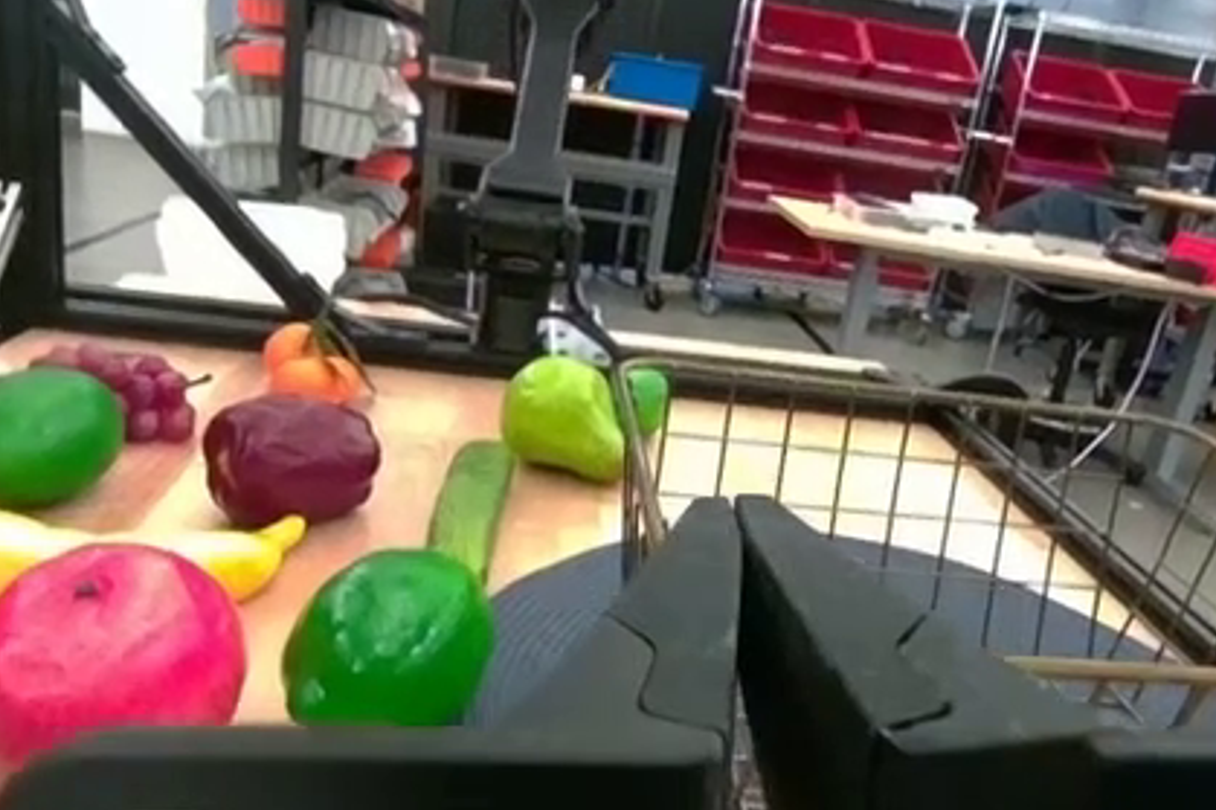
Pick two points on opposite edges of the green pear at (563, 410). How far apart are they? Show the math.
True size ≈ 6.8 cm
Edges: (563, 358), (563, 468)
Apparent size = 468 - 358 = 110 px
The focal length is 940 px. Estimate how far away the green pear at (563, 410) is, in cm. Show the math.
Depth = focal length * true size / apparent size = 940 * 6.8 / 110 = 58.1 cm
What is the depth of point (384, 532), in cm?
49.2
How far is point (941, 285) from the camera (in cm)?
450.7
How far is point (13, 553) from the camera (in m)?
0.370
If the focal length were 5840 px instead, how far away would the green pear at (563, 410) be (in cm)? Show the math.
Depth = focal length * true size / apparent size = 5840 * 6.8 / 110 = 361.0 cm
